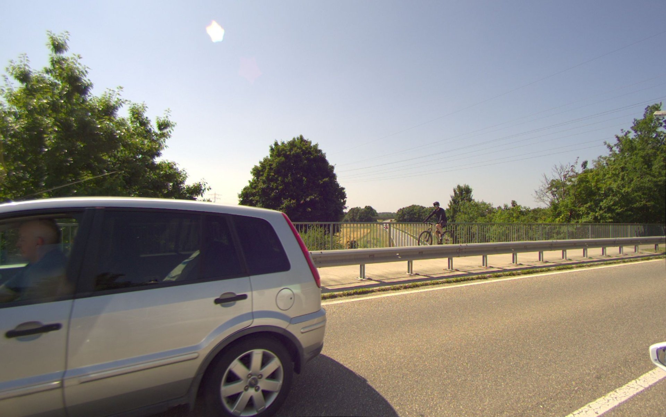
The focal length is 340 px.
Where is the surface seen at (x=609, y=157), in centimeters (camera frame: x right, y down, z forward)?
(2475, -465, 3079)

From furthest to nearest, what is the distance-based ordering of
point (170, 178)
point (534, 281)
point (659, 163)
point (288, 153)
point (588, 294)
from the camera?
point (288, 153) → point (659, 163) → point (170, 178) → point (534, 281) → point (588, 294)

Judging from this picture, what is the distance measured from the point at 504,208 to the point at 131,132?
38.3 m

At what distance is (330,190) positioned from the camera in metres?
42.7

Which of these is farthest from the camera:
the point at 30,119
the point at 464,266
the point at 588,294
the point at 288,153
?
the point at 288,153

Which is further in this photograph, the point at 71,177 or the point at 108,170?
the point at 108,170

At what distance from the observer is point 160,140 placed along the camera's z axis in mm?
13698

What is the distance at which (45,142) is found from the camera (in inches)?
404

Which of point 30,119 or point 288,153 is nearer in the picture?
point 30,119

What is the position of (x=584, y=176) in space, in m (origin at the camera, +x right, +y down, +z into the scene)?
(19.47, -2.61, 26.72)

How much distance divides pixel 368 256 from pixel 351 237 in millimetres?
331

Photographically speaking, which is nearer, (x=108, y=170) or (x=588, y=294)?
(x=588, y=294)

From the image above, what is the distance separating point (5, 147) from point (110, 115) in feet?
9.77

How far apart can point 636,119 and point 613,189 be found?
963 cm

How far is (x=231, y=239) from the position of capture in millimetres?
2614

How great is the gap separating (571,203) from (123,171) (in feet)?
97.2

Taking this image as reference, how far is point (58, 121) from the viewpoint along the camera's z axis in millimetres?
9241

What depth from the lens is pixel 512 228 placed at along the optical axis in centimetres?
1673

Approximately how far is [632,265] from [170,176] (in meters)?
16.3

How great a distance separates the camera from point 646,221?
966 inches

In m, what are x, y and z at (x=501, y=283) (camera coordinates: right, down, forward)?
(3.43, 1.44, 7.08)

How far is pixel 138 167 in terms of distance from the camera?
1124cm

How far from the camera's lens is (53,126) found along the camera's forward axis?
29.1 feet
